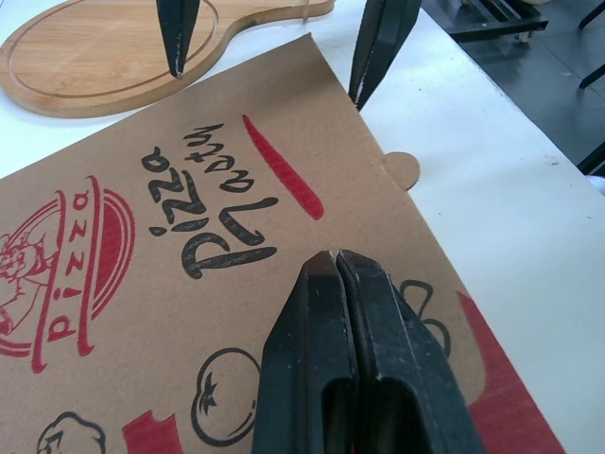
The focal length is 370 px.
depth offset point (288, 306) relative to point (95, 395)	-3.3cm.
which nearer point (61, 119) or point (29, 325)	Point (29, 325).
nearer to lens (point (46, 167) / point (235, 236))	Point (235, 236).
